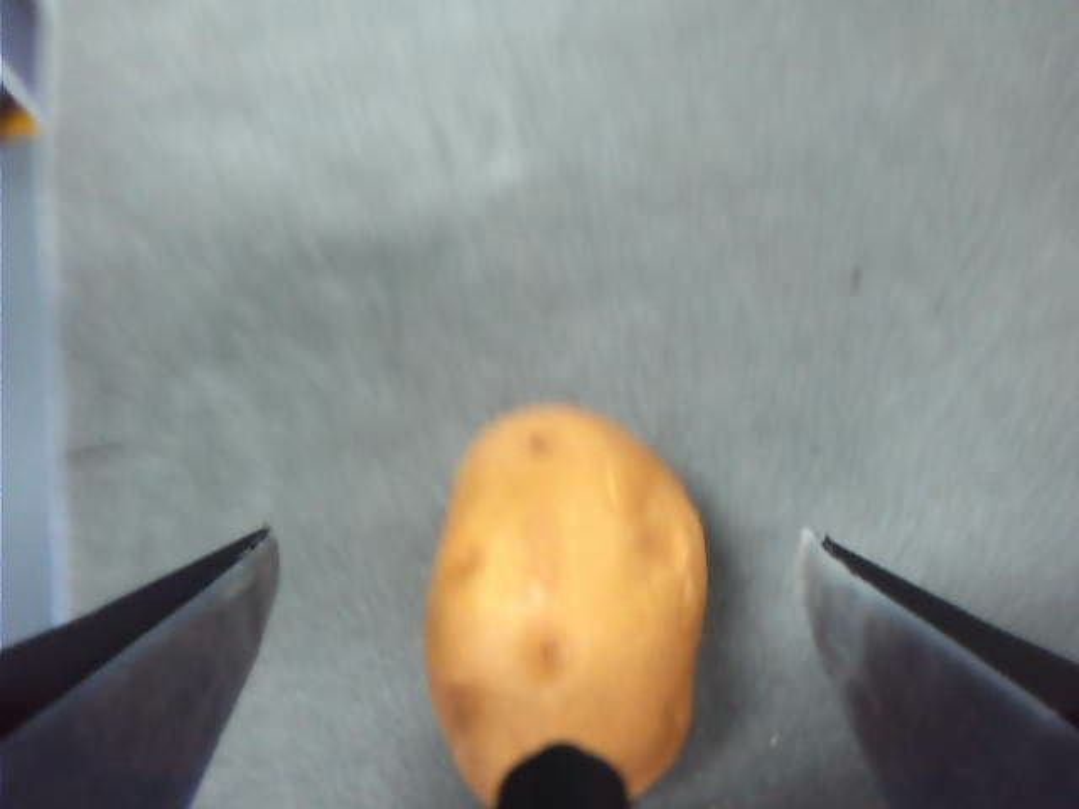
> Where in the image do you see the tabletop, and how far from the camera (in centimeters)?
[675, 219], 26.0 cm
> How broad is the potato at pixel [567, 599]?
6.1 cm
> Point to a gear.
I can't see the gear here.
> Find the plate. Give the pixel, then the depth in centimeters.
I can't tell, because I don't see any plate.
